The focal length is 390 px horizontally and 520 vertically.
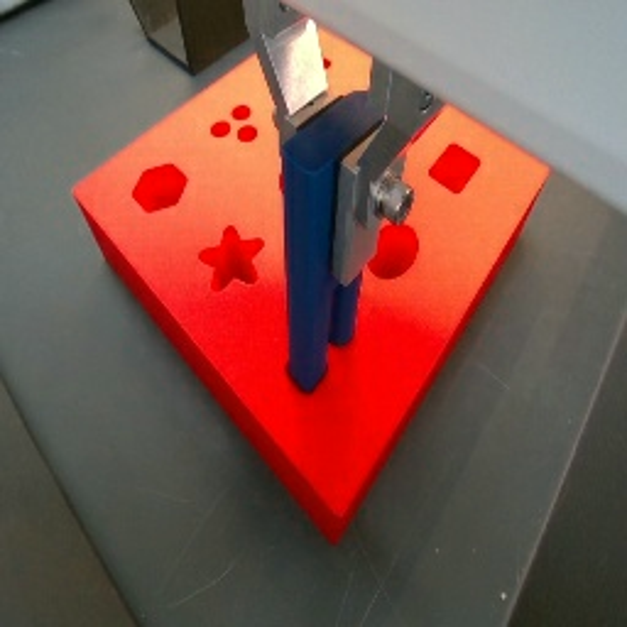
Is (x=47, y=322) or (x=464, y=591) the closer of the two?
(x=464, y=591)

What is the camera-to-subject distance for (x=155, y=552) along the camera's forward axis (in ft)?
0.663

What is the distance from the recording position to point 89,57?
41.2cm

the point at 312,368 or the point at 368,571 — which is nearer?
the point at 312,368

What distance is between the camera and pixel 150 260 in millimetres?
224

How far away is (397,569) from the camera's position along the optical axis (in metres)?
0.198

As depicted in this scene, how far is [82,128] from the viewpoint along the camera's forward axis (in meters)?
0.358

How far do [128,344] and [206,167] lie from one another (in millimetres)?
103

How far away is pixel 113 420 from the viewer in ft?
0.766

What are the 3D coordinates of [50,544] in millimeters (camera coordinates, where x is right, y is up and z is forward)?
(-124, -83, 184)

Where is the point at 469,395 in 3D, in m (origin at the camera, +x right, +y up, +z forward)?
(0.102, -0.037, 0.240)

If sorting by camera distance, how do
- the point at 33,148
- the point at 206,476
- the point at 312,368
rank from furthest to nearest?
the point at 33,148, the point at 206,476, the point at 312,368

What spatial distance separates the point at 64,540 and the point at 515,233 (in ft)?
0.967

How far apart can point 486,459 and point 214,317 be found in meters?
0.167

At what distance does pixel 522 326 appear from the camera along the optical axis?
262 mm

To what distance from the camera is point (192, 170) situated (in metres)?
0.257

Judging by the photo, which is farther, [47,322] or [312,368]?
[47,322]

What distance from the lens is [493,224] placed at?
0.236 meters

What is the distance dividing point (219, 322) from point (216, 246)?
4.1 cm

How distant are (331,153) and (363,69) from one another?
0.227m

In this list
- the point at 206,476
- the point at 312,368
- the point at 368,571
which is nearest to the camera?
the point at 312,368

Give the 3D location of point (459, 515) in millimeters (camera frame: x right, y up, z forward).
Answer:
(84, -82, 209)

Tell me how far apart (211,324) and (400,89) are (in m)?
0.137
